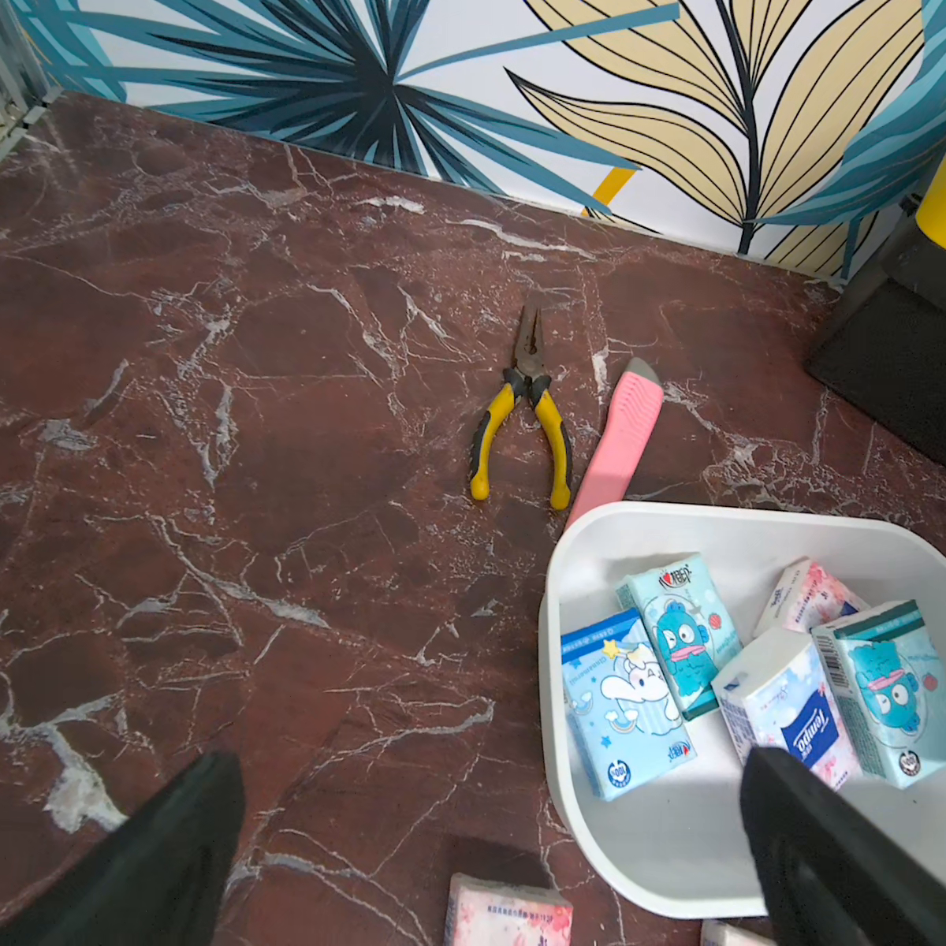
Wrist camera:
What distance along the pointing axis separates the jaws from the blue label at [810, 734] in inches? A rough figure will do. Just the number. 5
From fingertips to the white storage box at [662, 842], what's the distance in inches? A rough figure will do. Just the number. 9
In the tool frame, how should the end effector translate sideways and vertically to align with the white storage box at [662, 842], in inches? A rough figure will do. 3 right, 7 down
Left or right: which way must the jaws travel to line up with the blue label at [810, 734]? right
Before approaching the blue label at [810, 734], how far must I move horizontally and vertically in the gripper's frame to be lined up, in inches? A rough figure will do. 6 right, 5 down
